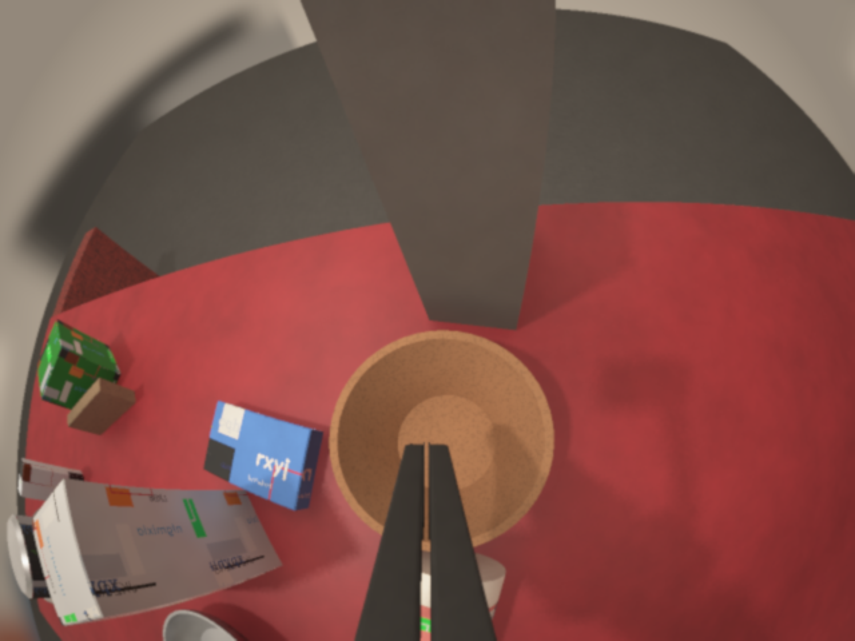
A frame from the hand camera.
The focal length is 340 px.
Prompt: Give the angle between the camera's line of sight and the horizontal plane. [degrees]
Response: Approximately 65°.

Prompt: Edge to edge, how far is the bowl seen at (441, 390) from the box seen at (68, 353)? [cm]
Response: Approximately 28.3 cm.

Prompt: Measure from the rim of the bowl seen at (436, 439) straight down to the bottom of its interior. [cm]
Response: Approximately 3.6 cm.

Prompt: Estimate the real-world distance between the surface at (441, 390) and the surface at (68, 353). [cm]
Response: Approximately 33.7 cm.

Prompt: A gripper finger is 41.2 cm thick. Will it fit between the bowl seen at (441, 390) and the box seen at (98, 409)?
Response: No.

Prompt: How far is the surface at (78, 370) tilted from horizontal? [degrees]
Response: Approximately 90°.

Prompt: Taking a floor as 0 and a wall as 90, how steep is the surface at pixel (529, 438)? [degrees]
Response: Approximately 61°.

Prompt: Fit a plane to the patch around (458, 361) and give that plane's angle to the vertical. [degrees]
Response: Approximately 29°.

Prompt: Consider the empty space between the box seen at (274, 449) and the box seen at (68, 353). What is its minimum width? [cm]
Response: Approximately 18.1 cm.

